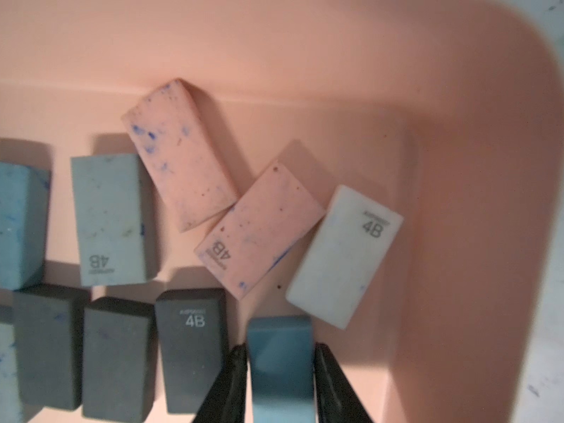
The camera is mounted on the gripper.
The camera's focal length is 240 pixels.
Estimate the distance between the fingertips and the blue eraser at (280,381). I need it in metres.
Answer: ~0.010 metres
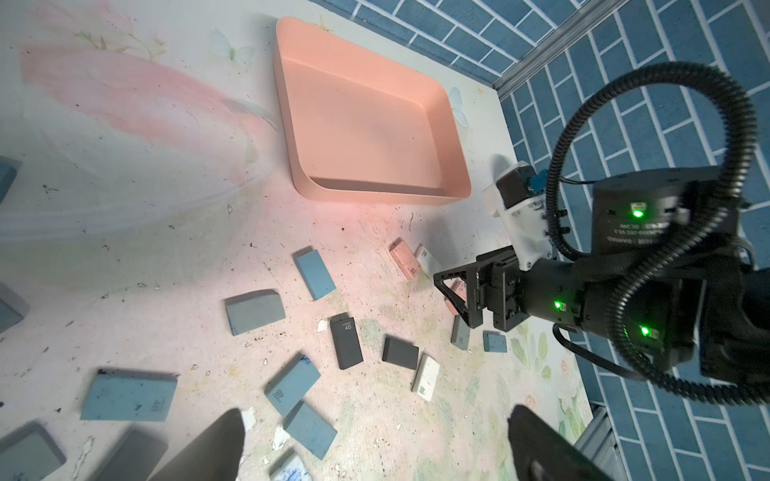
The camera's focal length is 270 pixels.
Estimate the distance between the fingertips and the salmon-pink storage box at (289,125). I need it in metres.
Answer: ~0.266 metres
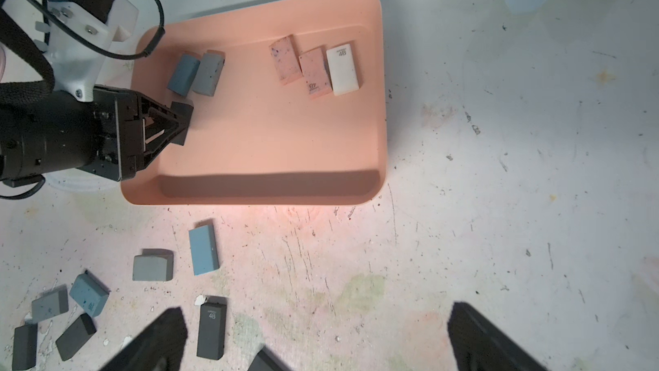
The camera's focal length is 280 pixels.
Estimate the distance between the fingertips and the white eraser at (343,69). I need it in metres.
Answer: ~0.233 metres
